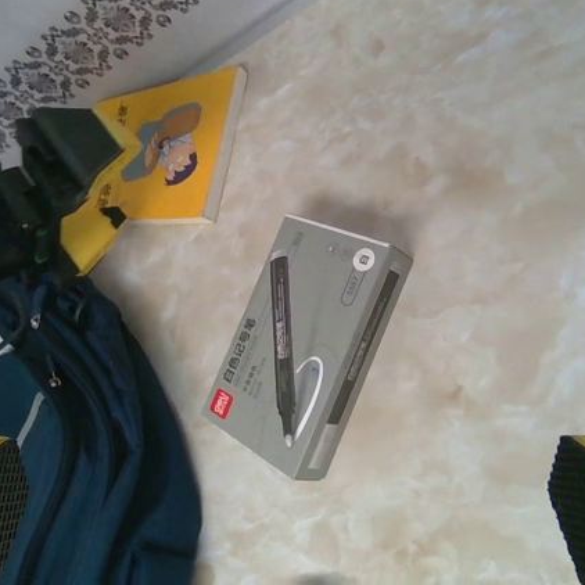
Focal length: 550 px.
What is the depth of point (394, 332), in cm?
33.7
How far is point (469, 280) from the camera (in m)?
0.319
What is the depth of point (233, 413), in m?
0.345
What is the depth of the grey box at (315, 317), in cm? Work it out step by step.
Actual span ≈ 14.5 cm
Edge pixels: (258, 455), (350, 234)
Span in the image = √((350 − 258)² + (455 − 234)²) = 239 px
Distance = focal length × actual span ÷ span in the image = 550 × 14.5 ÷ 239 = 33.4 cm
